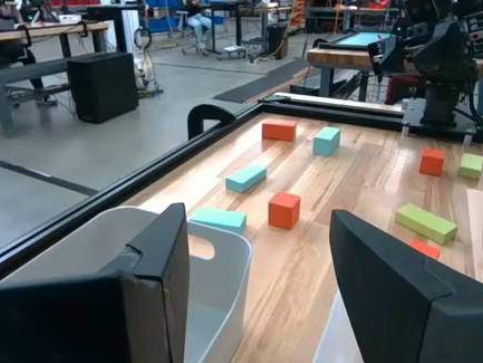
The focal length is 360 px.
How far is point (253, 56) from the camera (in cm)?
515.9
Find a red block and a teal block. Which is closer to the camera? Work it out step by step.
Red block: at (285, 204), depth ≈ 41.4 cm
Teal block: at (250, 174), depth ≈ 51.1 cm
Comparison: 41.4 < 51.1
Closer to the camera: red block
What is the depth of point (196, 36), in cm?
510.6
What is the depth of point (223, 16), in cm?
533.8
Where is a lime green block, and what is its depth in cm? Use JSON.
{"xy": [431, 225], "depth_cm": 40.1}
